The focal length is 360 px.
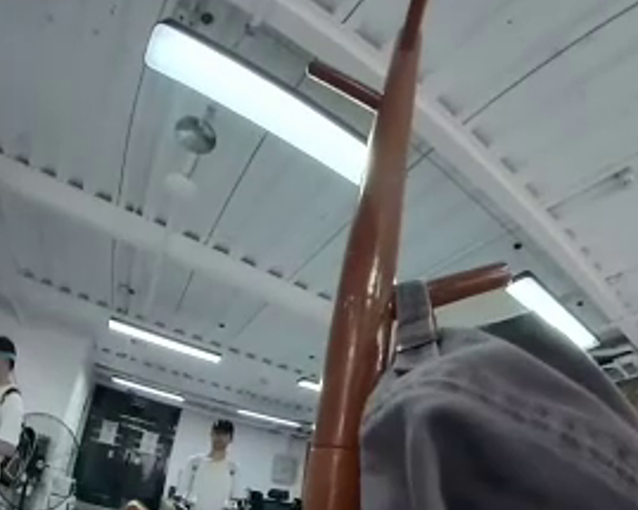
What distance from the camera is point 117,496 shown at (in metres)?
4.482

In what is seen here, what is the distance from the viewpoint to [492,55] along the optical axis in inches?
57.24

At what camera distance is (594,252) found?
6.919 feet

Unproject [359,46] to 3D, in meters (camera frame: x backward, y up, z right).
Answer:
(-1.523, 0.910, 0.136)

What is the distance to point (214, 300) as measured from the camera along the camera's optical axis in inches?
148.53

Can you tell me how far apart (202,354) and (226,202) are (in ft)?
6.856

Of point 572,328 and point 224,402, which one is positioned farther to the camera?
point 224,402

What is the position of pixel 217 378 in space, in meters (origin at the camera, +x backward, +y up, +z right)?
(-5.302, -1.797, -1.603)

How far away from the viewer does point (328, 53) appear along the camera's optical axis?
146.4 centimetres

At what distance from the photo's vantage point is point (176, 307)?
13.293 feet

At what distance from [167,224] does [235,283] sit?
72.7cm

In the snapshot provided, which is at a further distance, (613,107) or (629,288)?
(629,288)

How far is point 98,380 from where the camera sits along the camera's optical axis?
510.7 cm

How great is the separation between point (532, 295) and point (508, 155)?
92.7 cm

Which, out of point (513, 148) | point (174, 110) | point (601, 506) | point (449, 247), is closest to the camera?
point (601, 506)

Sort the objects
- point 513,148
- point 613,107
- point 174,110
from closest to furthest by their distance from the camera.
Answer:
point 613,107 → point 513,148 → point 174,110

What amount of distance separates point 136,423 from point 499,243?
18.696 feet

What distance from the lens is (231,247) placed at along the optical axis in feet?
9.971

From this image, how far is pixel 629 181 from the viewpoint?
1627 mm

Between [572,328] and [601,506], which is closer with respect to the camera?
[601,506]

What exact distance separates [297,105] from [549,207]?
1.588 metres

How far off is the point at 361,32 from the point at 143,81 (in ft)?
3.929

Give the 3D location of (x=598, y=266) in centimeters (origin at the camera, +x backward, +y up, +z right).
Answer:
(-220.2, 0.9, 208.1)
